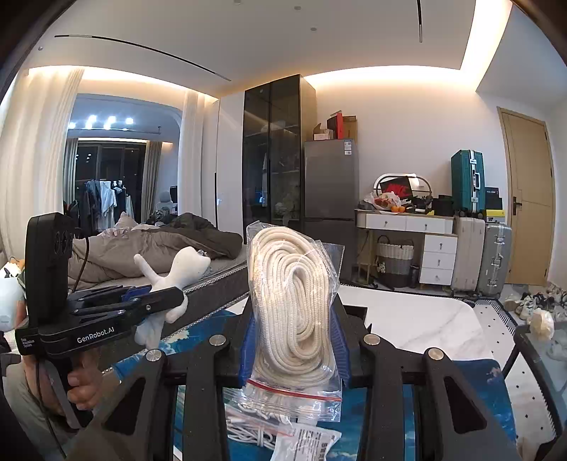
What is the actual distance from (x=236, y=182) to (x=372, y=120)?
1741 mm

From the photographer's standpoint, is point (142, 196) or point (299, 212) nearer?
point (299, 212)

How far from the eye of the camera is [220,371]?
5.9 centimetres

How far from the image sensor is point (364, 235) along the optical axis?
2112 millimetres

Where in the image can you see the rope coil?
(294, 294)

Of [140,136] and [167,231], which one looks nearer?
[167,231]

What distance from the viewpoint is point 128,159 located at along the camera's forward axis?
3222 millimetres

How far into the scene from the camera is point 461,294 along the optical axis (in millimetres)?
1421

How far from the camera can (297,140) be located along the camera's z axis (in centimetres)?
213.9

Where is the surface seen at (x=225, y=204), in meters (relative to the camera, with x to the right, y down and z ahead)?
(-0.714, -0.326, 2.587)

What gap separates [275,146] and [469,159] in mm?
1996

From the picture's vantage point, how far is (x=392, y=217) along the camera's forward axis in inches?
68.75

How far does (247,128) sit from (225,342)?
269.2 centimetres

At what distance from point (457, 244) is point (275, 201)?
74.49 inches

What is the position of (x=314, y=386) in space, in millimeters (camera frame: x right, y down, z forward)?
(15, 77, 87)

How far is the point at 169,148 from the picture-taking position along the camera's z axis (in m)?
3.427

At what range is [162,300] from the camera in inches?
6.37

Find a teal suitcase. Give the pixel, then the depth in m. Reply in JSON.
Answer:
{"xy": [467, 181], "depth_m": 1.386}

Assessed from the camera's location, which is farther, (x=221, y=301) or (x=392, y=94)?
(x=392, y=94)

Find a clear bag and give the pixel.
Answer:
(284, 394)
